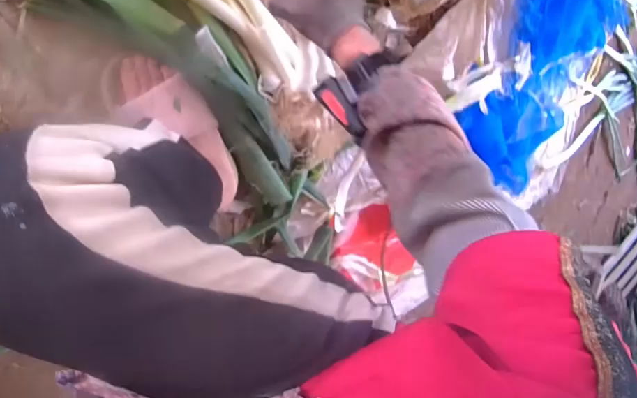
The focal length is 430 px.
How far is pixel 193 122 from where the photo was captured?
50.9 centimetres

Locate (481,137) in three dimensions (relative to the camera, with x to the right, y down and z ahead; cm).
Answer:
(31.4, -9.8, 76.7)

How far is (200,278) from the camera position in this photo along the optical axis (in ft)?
0.738

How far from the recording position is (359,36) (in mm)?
412

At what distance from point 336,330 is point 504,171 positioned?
73.0 centimetres

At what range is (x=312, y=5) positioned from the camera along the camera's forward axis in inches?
16.05

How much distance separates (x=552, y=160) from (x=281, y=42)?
0.908 m

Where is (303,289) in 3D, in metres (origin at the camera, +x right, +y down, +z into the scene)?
(-0.009, 0.066, 0.311)

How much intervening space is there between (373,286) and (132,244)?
820mm

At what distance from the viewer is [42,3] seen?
1.300 feet

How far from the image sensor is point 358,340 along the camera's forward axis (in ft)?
1.125

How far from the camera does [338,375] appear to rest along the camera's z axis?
10.15 inches

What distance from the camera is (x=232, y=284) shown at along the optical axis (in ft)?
0.804

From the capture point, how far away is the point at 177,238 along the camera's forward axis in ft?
0.725

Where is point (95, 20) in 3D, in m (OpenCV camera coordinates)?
(-0.265, -0.214, 0.433)
